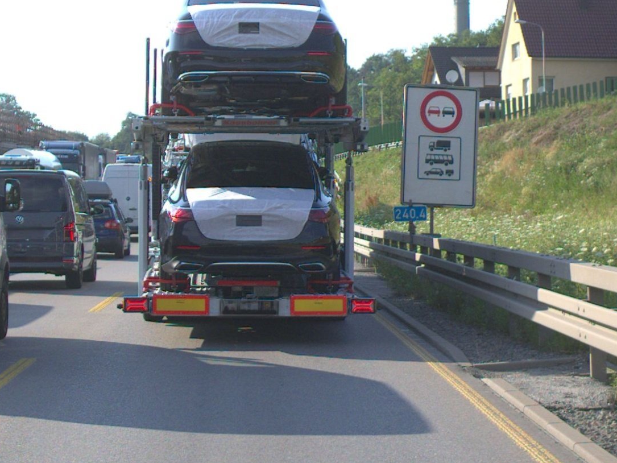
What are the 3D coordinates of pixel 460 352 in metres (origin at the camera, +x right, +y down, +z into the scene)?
(1.44, 1.15, 18.63)

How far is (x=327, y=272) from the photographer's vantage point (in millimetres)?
18967

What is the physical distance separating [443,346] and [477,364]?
2.13 m

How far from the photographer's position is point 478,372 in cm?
1682

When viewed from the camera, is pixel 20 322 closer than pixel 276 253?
No

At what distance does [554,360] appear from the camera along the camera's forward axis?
689 inches

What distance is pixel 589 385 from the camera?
15.0 meters

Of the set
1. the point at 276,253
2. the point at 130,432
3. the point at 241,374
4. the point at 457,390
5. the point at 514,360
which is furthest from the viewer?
the point at 276,253

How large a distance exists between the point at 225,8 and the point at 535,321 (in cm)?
453

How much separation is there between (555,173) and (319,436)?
215 ft

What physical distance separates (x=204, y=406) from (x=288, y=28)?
5.94 metres

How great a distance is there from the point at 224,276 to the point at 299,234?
2.58 meters

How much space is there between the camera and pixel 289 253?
19.1 m

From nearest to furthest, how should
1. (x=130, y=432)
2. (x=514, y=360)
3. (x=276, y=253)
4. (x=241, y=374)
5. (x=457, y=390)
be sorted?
(x=130, y=432) → (x=457, y=390) → (x=241, y=374) → (x=514, y=360) → (x=276, y=253)

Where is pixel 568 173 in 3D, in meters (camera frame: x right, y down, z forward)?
(9.91, -2.22, 74.59)

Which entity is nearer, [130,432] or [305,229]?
[130,432]

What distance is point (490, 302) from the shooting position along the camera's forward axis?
23.8 meters

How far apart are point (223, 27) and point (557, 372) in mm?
4718

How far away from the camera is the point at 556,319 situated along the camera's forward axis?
1644cm

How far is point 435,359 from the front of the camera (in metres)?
18.0

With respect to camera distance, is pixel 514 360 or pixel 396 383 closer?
pixel 396 383

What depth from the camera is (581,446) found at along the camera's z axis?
11673 millimetres

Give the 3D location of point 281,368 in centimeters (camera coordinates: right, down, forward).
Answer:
(-23, 120, 1718)
